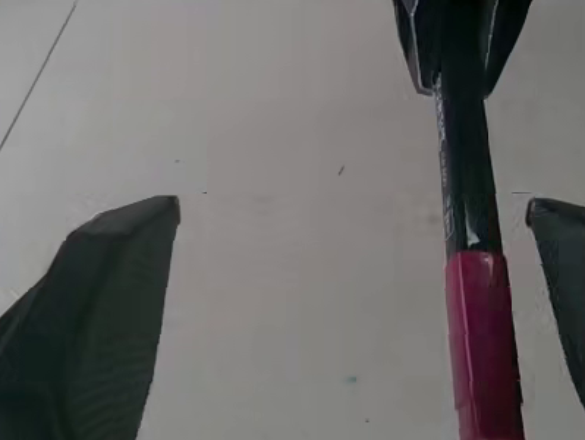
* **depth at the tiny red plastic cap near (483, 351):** 10 centimetres
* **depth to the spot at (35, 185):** 28 centimetres
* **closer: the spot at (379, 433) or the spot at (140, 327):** the spot at (140, 327)
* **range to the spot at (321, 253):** 21 centimetres
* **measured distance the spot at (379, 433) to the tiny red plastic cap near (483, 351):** 8 centimetres
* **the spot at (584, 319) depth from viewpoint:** 8 centimetres
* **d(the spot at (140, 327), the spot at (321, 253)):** 13 centimetres
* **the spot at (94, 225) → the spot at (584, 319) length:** 7 centimetres
